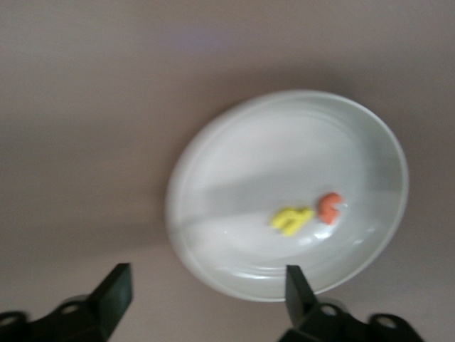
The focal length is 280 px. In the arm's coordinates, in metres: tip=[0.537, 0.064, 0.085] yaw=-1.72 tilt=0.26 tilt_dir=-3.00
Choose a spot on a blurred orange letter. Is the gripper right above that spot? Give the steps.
Blurred orange letter: pixel (329, 207)
Where the gripper would land: (208, 205)
Error right in the picture ~ 0.108 m
Error up in the picture ~ -0.006 m
Picture right, in the arm's axes = (cos(yaw), sin(yaw)) = (cos(-1.72), sin(-1.72)) = (-0.149, -0.989)
Picture up, in the arm's axes = (-sin(yaw), cos(yaw)) = (0.989, -0.149)
Move = error right * picture right + error up * picture up = 0.108 * (-0.149, -0.989) + (-0.006) * (0.989, -0.149) = (-0.022, -0.106) m
Goal = tip + move = (0.537, 0.064) + (-0.022, -0.106) = (0.515, -0.042) m
Length of the move = sqrt((-0.022)**2 + (-0.106)**2) = 0.108 m
Lined up (within 0.02 m)? 0.108 >= 0.02, so no
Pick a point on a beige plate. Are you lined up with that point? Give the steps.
Beige plate: pixel (213, 186)
Where the gripper would land: (208, 205)
Error right in the picture ~ 0.005 m
Error up in the picture ~ 0.018 m
Picture right, in the arm's axes = (cos(yaw), sin(yaw)) = (cos(-1.72), sin(-1.72)) = (-0.149, -0.989)
Picture up, in the arm's axes = (-sin(yaw), cos(yaw)) = (0.989, -0.149)
Move = error right * picture right + error up * picture up = 0.005 * (-0.149, -0.989) + 0.018 * (0.989, -0.149) = (0.017, -0.008) m
Goal = tip + move = (0.537, 0.064) + (0.017, -0.008) = (0.554, 0.056) m
Length of the move = sqrt(0.017**2 + (-0.008)**2) = 0.019 m
Lined up (within 0.02 m)? 0.019 < 0.02, so yes
